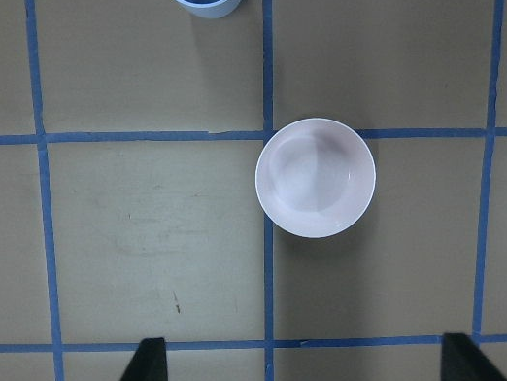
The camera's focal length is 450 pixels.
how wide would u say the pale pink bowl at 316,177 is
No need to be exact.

118 mm.

